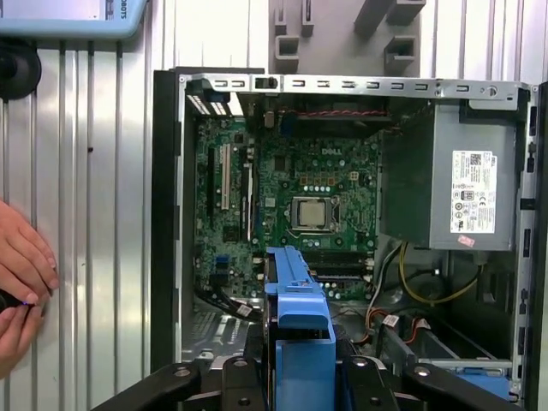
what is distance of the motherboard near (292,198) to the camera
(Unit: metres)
0.461 metres
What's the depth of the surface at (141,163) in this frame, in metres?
0.481 metres
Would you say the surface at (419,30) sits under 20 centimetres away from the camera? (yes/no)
no
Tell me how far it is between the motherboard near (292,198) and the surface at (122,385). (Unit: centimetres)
36.5 centimetres
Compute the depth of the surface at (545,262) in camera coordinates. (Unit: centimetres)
30.3 centimetres
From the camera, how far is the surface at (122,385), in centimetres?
48.7 centimetres
